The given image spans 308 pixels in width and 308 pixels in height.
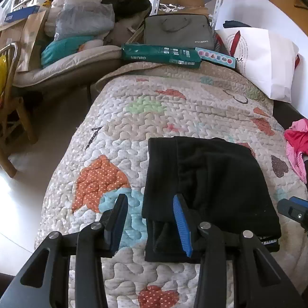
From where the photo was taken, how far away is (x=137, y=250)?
13.9cm

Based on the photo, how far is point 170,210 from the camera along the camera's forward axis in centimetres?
14.5

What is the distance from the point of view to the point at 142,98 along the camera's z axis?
14.29 inches

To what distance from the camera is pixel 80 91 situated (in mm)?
1112

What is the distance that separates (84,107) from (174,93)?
0.797m

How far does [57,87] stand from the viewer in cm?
47.1

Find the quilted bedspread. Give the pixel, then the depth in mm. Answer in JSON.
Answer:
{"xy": [151, 113], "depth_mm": 316}

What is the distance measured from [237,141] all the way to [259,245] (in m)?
0.312

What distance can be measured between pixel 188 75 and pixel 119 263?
632 millimetres

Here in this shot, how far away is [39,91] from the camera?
0.473 m

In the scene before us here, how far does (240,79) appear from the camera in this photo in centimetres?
54.1

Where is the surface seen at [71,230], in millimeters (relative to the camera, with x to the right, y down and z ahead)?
(-107, 98, 146)

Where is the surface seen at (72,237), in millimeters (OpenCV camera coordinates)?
(-47, 48, 65)

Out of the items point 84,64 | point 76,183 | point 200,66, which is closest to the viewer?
point 76,183

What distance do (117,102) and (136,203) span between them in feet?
0.855

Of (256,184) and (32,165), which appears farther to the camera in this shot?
(32,165)

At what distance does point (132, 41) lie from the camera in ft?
2.037
